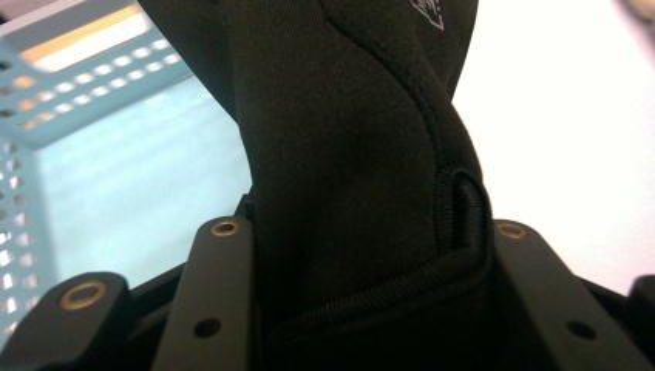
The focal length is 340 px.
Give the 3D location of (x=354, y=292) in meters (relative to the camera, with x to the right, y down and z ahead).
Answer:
(0.006, 0.023, 0.072)

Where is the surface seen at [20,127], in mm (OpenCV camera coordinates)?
(-231, -43, 252)

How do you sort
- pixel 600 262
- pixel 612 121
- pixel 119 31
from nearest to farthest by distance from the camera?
pixel 600 262 → pixel 612 121 → pixel 119 31

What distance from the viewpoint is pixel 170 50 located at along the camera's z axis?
25.2cm

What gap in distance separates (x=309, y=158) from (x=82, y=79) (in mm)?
257

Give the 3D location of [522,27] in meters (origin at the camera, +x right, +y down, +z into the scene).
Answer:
(0.158, -0.126, 0.266)

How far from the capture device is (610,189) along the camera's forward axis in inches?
8.82

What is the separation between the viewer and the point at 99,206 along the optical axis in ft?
0.81

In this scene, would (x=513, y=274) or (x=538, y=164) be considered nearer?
(x=513, y=274)

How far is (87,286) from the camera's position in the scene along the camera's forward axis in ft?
0.20

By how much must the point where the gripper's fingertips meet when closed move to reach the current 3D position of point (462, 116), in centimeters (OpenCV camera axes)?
(9.0, -5.7, 13.4)

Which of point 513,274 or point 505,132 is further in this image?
point 505,132

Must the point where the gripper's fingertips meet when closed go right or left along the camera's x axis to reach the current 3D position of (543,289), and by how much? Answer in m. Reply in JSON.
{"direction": "right", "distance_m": 0.029}

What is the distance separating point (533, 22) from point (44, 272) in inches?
16.18

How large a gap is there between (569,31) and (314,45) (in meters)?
0.28

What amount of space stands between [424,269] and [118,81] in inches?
10.90

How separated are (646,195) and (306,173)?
0.864 ft

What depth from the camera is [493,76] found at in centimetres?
25.5

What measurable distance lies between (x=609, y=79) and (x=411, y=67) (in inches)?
10.37

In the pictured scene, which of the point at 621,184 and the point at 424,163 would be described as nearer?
the point at 424,163

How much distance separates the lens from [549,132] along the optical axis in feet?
0.78

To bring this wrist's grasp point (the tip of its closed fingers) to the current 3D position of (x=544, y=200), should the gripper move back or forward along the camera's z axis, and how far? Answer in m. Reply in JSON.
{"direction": "forward", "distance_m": 0.112}

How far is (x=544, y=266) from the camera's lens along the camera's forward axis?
6.7 centimetres

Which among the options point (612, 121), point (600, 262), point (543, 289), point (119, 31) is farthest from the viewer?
point (119, 31)

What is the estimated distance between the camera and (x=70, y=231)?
0.795 feet

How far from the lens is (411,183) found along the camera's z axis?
0.07 meters

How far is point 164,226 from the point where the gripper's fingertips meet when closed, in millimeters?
179
